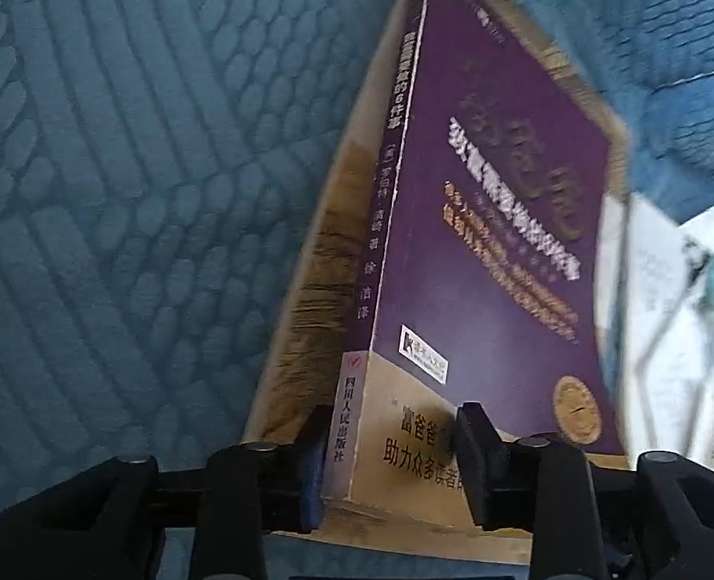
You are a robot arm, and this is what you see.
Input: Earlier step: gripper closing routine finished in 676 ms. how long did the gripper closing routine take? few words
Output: 676 ms
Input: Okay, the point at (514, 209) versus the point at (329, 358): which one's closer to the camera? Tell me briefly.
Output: Looks like the point at (329, 358).
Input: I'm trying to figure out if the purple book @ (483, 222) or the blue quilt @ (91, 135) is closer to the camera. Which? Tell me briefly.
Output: The blue quilt is in front.
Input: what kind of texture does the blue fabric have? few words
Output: raised, quilted-looking ridges and ovals
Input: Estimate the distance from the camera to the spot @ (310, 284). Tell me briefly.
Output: It's about 17.8 cm away.
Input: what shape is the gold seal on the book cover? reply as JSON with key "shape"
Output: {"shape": "round"}
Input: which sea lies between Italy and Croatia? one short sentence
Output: The Adriatic Sea lies between Italy and Croatia.
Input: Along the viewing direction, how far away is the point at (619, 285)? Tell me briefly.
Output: Depth: 31.7 cm.
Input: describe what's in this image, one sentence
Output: A gripper's black fingers are at a purple and tan book with Chinese text, which lies on a brown item on blue textured fabric, with some white papers at the right.
